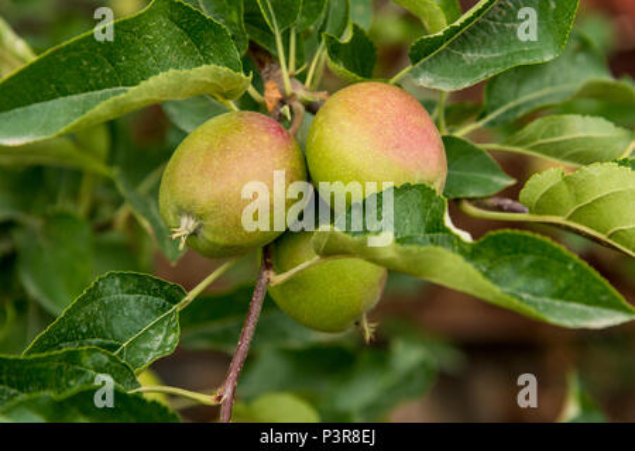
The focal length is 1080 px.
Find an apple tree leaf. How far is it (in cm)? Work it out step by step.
Location: (119, 319)
Opposite edges: (24, 351), (177, 309)
Apparent span = √((177 − 24)² + (351 − 309)²) = 159 px
Real span ≈ 4.7 cm
Distance = focal length × real span / apparent span = 1080 × 4.7 / 159 = 31.9 cm
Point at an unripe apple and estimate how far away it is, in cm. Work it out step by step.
Location: (225, 182)
Opposite edges: (186, 241), (273, 120)
Apparent span = √((273 − 186)² + (241 − 120)²) = 149 px
Real span ≈ 4.2 cm
Distance = focal length × real span / apparent span = 1080 × 4.2 / 149 = 30.4 cm
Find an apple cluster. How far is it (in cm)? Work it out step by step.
Location: (329, 155)
Opposite edges: (177, 234), (439, 138)
Apparent span = √((439 − 177)² + (234 − 138)²) = 279 px
Real span ≈ 8.0 cm
Distance = focal length × real span / apparent span = 1080 × 8.0 / 279 = 31.0 cm
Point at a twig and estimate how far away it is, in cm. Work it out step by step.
Location: (244, 338)
Opposite edges: (220, 420), (270, 247)
Apparent span = √((270 − 220)² + (420 − 247)²) = 180 px
Real span ≈ 5.1 cm
Distance = focal length × real span / apparent span = 1080 × 5.1 / 180 = 30.6 cm
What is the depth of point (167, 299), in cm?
33.1
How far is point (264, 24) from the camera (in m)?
0.343
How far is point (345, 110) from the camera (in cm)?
31.0
